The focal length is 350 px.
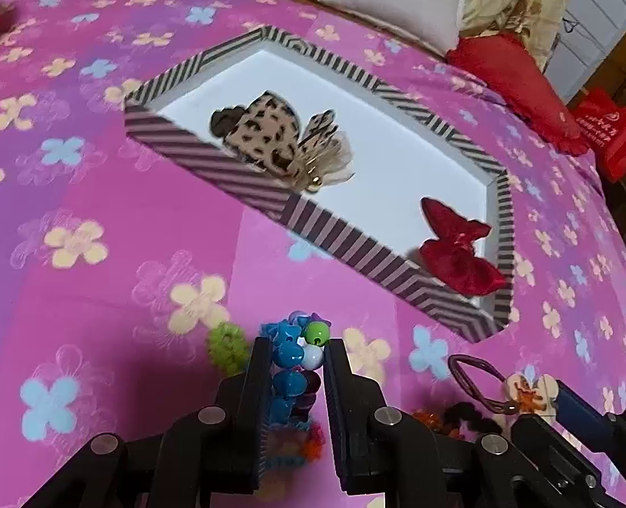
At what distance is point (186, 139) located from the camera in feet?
0.71

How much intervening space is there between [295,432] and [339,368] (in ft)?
0.32

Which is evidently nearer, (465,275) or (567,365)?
(465,275)

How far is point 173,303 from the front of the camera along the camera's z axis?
0.620 feet

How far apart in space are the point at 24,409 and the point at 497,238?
390 mm

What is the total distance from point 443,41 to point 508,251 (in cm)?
73.8

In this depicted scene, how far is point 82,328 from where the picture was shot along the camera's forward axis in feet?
0.53

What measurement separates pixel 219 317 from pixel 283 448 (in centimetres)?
8.2

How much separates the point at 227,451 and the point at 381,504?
15.5cm

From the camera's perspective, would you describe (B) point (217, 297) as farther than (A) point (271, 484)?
Yes

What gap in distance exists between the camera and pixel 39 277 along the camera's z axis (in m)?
0.16

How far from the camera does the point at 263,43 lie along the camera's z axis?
363 millimetres

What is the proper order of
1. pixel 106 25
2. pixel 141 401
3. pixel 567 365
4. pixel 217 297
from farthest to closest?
1. pixel 106 25
2. pixel 567 365
3. pixel 217 297
4. pixel 141 401

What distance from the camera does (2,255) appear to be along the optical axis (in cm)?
15.7

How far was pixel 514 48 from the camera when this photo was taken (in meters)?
0.73

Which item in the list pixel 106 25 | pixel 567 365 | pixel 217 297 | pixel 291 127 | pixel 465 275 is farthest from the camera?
pixel 106 25

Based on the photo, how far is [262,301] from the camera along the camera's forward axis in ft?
0.69

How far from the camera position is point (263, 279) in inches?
8.61

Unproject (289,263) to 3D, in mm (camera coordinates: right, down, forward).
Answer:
(-15, 6, 232)

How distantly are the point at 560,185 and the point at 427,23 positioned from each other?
1.699ft

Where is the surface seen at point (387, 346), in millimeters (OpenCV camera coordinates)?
(50, 61, 225)

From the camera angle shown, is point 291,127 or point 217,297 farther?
point 291,127

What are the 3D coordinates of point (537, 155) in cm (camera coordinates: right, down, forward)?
(43.4, -19.3, 56.1)
